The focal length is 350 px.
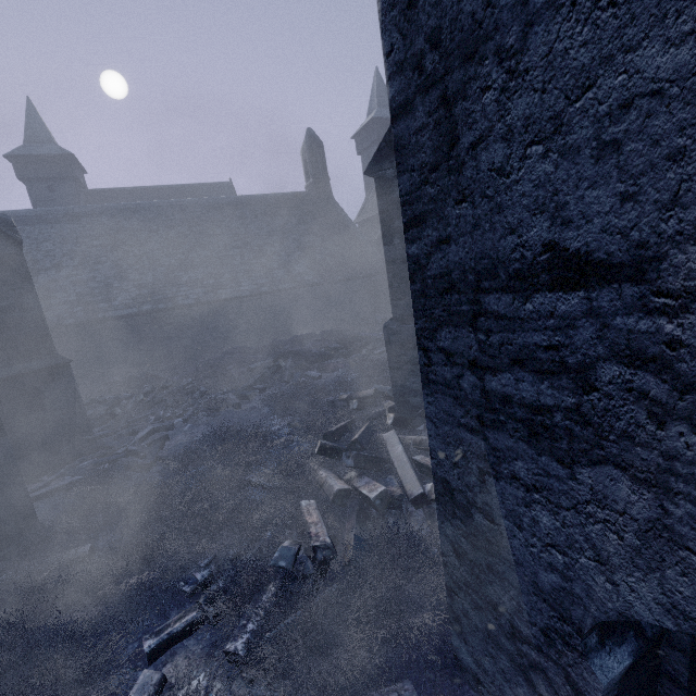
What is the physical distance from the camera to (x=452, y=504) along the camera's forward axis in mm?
2361

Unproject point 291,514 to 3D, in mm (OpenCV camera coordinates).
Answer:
(-739, 2202, 4590)

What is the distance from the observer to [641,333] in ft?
3.69

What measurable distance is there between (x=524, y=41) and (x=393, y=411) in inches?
230

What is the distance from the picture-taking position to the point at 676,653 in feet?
5.82

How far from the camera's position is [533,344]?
150 centimetres

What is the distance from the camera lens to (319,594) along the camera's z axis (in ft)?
11.0

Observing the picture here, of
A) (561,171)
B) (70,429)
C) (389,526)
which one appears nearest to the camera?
(561,171)

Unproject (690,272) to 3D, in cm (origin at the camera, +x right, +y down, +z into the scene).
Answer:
(97, -21, 98)

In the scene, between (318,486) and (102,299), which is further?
(102,299)

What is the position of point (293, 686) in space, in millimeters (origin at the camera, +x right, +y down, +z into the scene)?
(-434, 2675, 2748)

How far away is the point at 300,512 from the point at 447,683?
2.28m

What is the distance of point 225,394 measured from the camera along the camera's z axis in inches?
421

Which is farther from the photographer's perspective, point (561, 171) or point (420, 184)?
point (420, 184)

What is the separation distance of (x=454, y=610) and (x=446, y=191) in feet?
9.79

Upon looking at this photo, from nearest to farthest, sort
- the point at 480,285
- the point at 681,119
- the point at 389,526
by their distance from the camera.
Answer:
the point at 681,119
the point at 480,285
the point at 389,526

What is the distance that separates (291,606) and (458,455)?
97.5 inches

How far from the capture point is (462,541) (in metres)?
2.35

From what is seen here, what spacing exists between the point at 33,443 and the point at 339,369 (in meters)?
7.68

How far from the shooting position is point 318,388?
905cm

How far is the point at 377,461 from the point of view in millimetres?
5191

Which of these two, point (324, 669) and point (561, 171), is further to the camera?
point (324, 669)

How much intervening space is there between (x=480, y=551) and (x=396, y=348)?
419 centimetres
